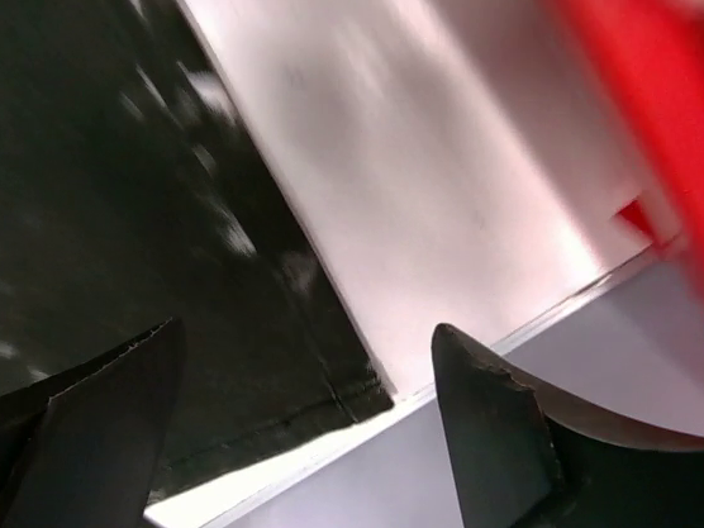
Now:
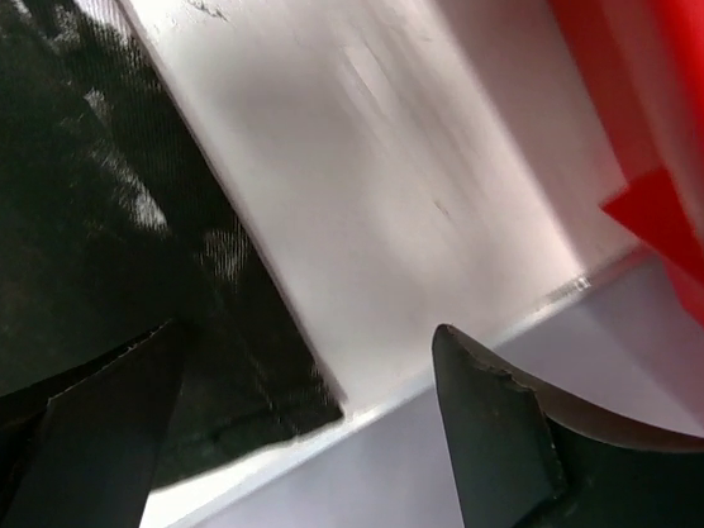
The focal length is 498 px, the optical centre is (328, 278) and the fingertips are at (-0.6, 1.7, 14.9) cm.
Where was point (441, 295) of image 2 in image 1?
[478, 294]
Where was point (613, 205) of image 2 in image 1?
[627, 209]
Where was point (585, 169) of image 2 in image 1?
[600, 177]
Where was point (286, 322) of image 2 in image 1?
[346, 325]
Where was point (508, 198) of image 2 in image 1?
[534, 208]
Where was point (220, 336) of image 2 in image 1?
[293, 338]
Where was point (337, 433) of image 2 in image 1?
[389, 420]
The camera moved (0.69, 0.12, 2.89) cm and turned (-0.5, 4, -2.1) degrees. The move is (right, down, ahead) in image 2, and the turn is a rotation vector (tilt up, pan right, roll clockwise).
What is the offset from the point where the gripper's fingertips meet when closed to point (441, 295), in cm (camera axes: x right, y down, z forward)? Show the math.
Same point in image 1: (478, 294)
Lens distortion: small
Corrected for the turn = (478, 294) rotated by (0.5, -4, 2.1) degrees = (440, 294)
Disparity in x = 440 - 441 = -1 px, too small to triangulate
Estimated depth: about 15.2 cm
Right of the camera = (x - centre x) * depth / focal length = (441 - 328) * 15.2 / 498 = 3.4 cm
Down from the camera = (y - centre y) * depth / focal length = (295 - 278) * 15.2 / 498 = 0.5 cm
From the fingertips = (right, down, depth) - fingertips = (3.4, 0.5, 15.2) - (-0.6, 1.7, 14.9) = (4.0, -1.2, 0.3) cm
Would the fingertips close on that exact spot? maybe
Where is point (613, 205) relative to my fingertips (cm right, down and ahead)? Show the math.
Same point in image 1: (627, 209)
Lens distortion: small
Corrected for the turn = (627, 209) rotated by (0.5, -4, 2.1) degrees = (584, 217)
Disparity in x = 584 - 613 = -29 px
Pixels from centre = 584 - 328 = 256 px
Depth = (focal length * move right - pixels from centre * move ahead) / disparity = (498 * 0.69 - 256 * 2.89) / (-29) = (343.62 - 739.84) / (-29) = -396.22 / (-29) = 13.7 cm
Right of the camera = (x - centre x) * depth / focal length = (613 - 328) * 13.7 / 498 = 7.8 cm
Down from the camera = (y - centre y) * depth / focal length = (205 - 278) * 13.7 / 498 = -2.0 cm
From the fingertips = (right, down, depth) - fingertips = (7.8, -2.0, 13.7) - (-0.6, 1.7, 14.9) = (8.4, -3.7, -1.2) cm
Would the fingertips close on that exact spot? no
